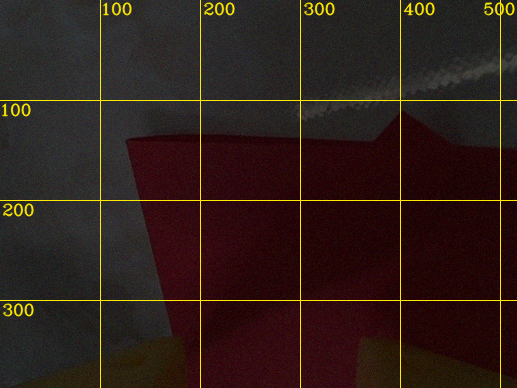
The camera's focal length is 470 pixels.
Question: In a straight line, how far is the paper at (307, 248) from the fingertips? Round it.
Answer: Roughly 2 cm.

